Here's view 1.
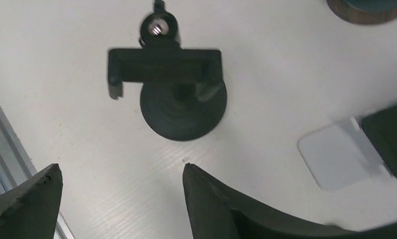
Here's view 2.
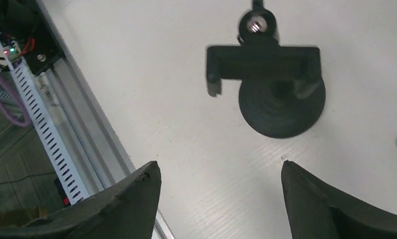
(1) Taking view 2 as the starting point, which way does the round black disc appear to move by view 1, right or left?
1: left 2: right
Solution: 1
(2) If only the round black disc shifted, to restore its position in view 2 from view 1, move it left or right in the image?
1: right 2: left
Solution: 1
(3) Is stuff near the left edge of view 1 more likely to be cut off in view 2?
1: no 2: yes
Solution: 1
